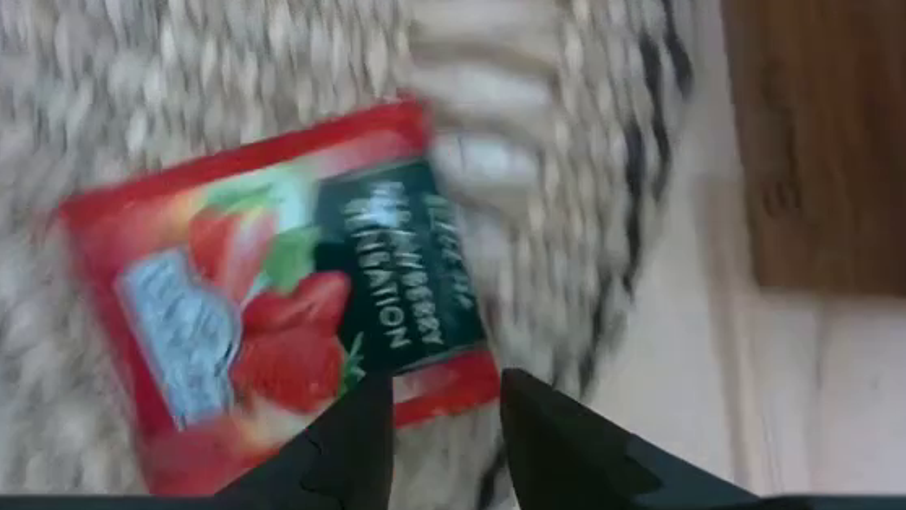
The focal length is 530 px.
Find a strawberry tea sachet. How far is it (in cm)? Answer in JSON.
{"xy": [271, 262], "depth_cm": 11.1}
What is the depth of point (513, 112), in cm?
11.7
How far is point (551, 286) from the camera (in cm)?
12.1
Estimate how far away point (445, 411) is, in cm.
11.7
